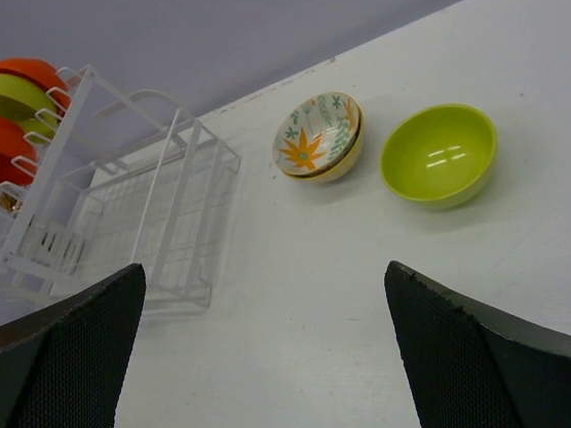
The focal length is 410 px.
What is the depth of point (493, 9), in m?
0.496
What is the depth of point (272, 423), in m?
0.422
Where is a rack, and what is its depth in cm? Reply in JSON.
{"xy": [111, 229], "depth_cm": 80.9}
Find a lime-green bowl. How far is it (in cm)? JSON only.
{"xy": [440, 154], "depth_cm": 42.1}
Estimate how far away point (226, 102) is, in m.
0.783
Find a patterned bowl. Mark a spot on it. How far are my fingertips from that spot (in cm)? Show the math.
Where the fingertips would meet: at (265, 263), depth ≈ 14.9 cm
Patterned bowl: at (316, 135), depth ≈ 54.1 cm
Forward = object depth - fingertip depth = 54.1 - 14.9 = 39.2 cm
Right of the fingertips ≈ 6.5 cm
Down from the fingertips ≈ -12.3 cm
Distance = sqrt(forward^2 + right^2 + down^2) = sqrt(39.2^2 + 6.5^2 + (-12.3)^2) = 41.6 cm
